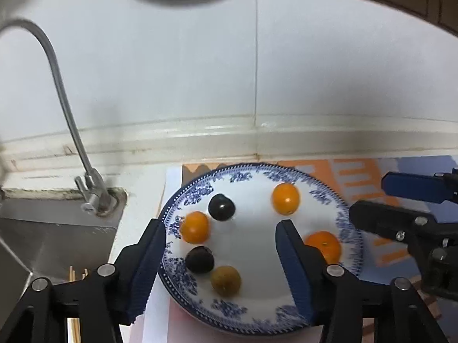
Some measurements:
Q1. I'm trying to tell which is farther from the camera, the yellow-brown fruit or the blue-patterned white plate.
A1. the blue-patterned white plate

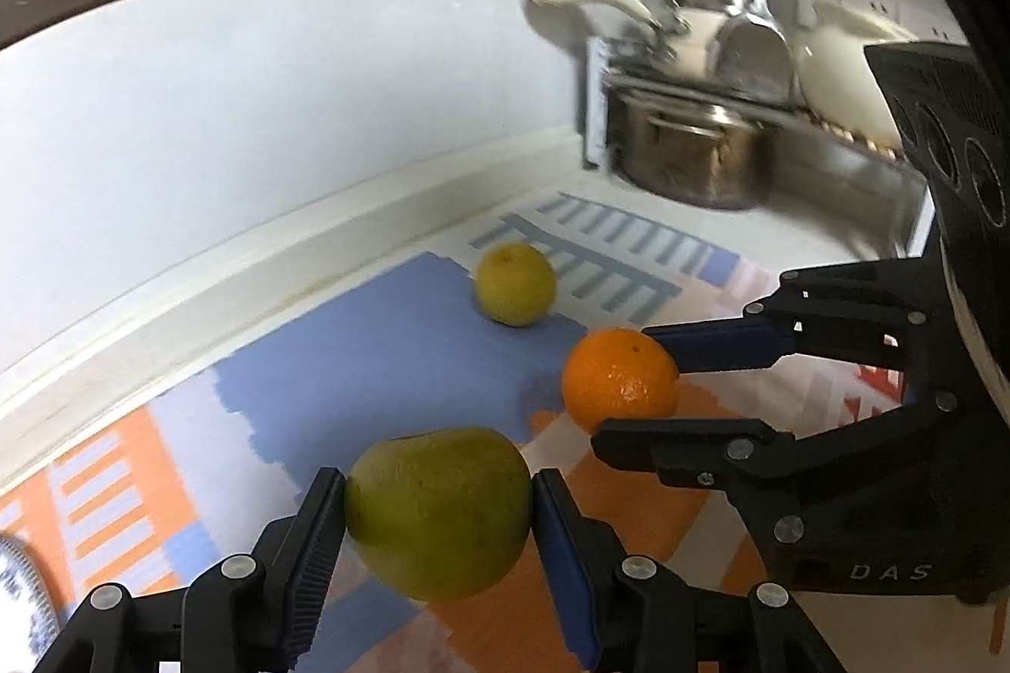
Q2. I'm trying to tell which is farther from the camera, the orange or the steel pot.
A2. the steel pot

